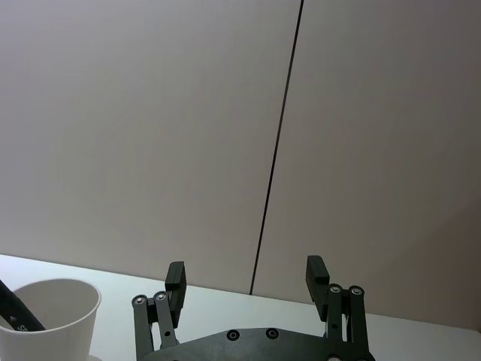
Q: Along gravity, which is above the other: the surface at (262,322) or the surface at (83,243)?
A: The surface at (83,243)
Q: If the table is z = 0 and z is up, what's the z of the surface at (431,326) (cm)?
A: 0.0 centimeters
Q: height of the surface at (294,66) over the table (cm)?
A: 40.5 centimeters
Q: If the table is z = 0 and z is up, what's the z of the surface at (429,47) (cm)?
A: 46.0 centimeters
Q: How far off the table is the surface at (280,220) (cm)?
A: 15.1 centimeters
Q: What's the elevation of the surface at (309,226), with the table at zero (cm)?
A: 14.9 centimeters
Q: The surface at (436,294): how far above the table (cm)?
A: 6.2 centimeters
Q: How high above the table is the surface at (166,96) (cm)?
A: 33.0 centimeters
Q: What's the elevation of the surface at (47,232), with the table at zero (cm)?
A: 5.6 centimeters
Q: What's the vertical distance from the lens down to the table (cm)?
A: 31.1 centimeters
